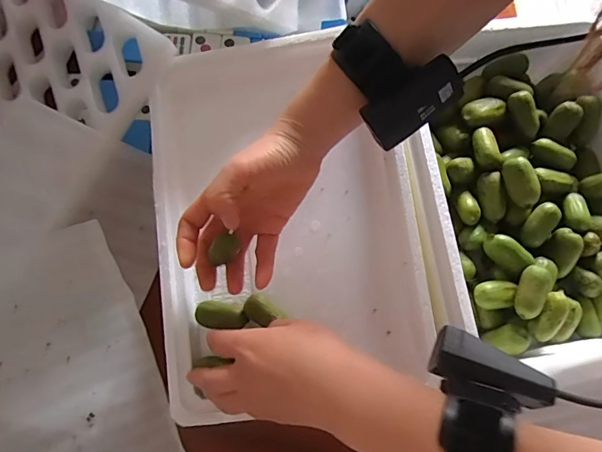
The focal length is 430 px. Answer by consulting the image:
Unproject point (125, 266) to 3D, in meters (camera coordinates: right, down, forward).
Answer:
(-0.177, 0.041, 0.435)

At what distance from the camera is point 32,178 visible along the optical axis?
0.349 meters

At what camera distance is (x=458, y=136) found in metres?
0.430

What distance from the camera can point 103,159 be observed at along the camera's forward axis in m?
0.390

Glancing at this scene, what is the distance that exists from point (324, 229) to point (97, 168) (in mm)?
212

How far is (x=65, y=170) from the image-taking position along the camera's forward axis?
36.4cm

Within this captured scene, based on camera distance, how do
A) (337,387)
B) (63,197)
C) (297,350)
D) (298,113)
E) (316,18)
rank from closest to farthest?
(337,387) < (297,350) < (298,113) < (63,197) < (316,18)

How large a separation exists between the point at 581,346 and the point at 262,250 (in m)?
0.295

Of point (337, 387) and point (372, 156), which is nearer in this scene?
point (337, 387)

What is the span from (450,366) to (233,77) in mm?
323

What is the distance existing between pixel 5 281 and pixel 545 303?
0.457 m

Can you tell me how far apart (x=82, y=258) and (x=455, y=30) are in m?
0.361

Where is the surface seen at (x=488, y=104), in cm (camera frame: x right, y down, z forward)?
(18.7, -12.1, 43.1)

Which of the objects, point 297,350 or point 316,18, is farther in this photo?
point 316,18

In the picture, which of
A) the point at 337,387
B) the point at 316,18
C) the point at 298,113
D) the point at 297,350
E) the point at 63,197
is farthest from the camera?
the point at 316,18

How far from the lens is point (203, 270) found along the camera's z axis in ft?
1.184

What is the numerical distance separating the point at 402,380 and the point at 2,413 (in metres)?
0.344

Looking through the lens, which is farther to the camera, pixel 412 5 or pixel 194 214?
pixel 194 214

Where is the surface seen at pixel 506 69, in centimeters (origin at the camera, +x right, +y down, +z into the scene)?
(21.7, -16.6, 45.8)

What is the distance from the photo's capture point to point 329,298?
1.295 ft

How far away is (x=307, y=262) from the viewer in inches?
15.91

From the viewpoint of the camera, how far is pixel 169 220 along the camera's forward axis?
396mm

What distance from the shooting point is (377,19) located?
1.002 ft
